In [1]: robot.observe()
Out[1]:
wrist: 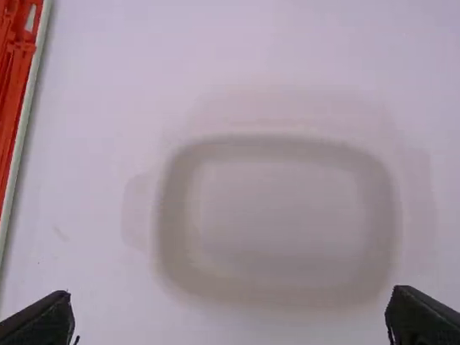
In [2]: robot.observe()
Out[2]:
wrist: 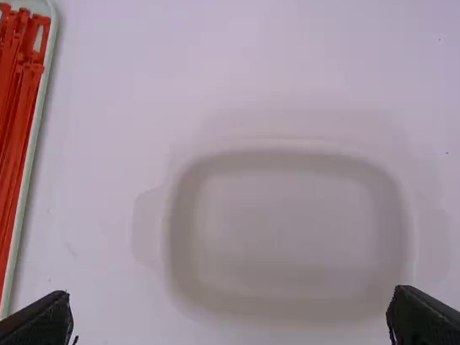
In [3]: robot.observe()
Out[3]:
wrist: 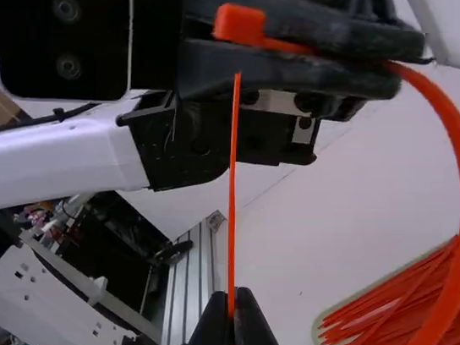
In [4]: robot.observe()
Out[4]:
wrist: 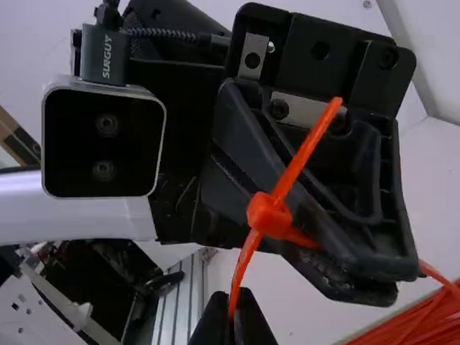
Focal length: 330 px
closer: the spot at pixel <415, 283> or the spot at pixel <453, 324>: the spot at pixel <453, 324>
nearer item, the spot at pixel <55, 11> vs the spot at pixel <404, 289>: the spot at pixel <404, 289>
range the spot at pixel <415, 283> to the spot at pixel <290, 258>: 0.495 m
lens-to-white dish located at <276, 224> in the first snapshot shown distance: 0.289 m
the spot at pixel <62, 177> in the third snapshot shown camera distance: 0.236 m
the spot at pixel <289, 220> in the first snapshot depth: 0.289 m
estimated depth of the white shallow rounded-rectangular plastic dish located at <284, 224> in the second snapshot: 0.291 m
